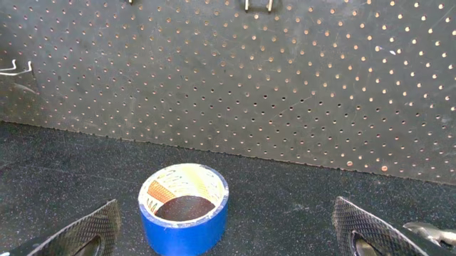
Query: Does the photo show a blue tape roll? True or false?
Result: true
